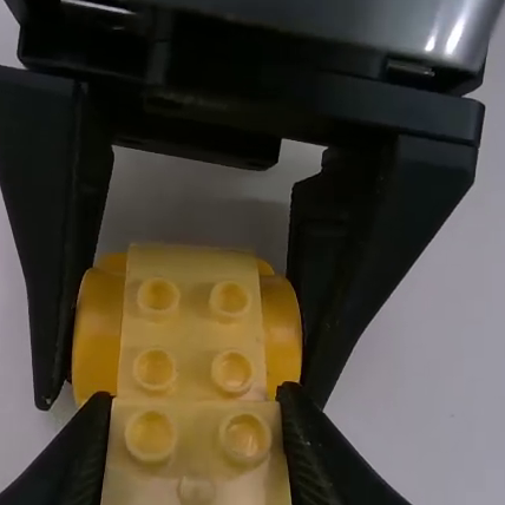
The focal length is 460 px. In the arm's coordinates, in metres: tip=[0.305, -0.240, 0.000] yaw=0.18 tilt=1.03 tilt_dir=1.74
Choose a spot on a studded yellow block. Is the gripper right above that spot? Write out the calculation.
Studded yellow block: pixel (195, 457)
Spot straight below the gripper: (195, 414)
Gap right in the image ≈ -0.001 m
Gap up in the image ≈ -0.009 m
Image right, in the arm's axes = (cos(yaw), sin(yaw)) = (cos(0.18), sin(0.18)) = (0.984, 0.179)
Image up, in the arm's axes = (-sin(yaw), cos(yaw)) = (-0.179, 0.984)
Move = gap right × image right + gap up × image up = -0.001 × (0.984, 0.179) + (-0.009) × (-0.179, 0.984) = (0.001, -0.009) m
New position = tip + move = (0.305, -0.240) + (0.001, -0.009) = (0.306, -0.249) m
Distance to move = √(0.001² + (-0.009)²) = 0.009 m
Lined up (within 0.02 m)? 0.009 < 0.02, so yes
